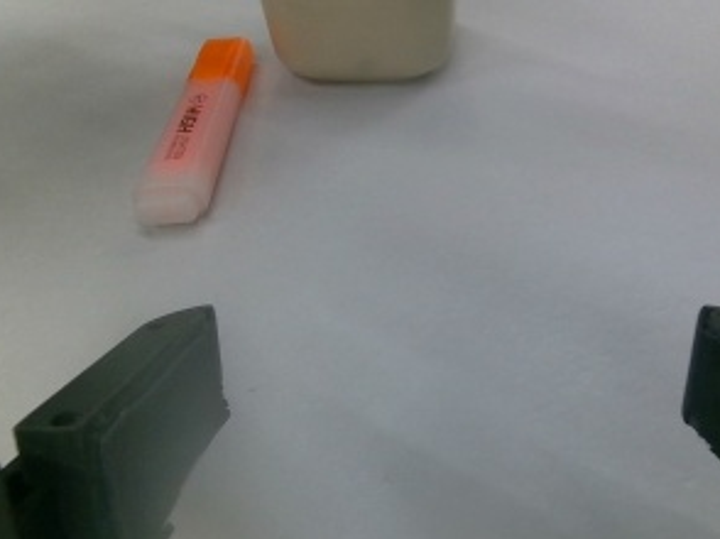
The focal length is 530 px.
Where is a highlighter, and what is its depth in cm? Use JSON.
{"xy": [177, 187], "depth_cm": 18.0}
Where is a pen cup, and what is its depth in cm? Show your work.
Pixel: (344, 40)
Edge pixels: (273, 40), (449, 40)
Size in the image = 449 - 273 = 176 px
Physical size ≈ 7.5 cm
Depth = focal length * physical size / size in the image = 530 * 7.5 / 176 = 22.6 cm
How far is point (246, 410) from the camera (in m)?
0.140
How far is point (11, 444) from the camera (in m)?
0.136
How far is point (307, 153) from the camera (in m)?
0.212
